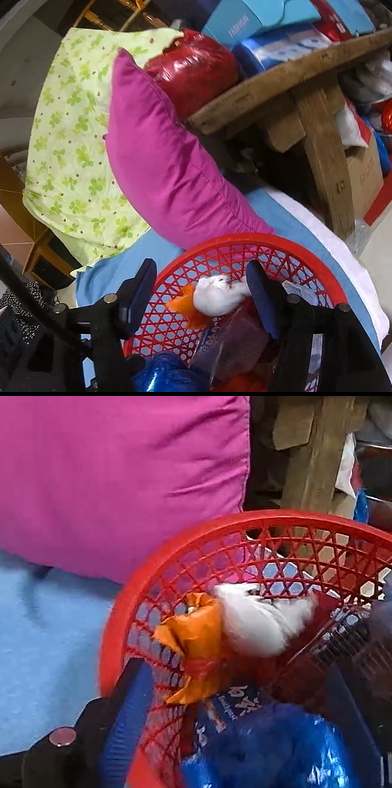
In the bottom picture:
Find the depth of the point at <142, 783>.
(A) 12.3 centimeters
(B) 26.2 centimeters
A
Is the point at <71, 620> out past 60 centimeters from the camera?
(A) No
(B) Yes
A
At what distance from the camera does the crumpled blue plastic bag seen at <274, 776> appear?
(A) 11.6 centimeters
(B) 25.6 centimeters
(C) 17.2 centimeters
A
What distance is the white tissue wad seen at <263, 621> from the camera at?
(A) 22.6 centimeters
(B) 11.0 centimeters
A
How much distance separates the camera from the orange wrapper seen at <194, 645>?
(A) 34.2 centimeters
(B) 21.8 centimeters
B
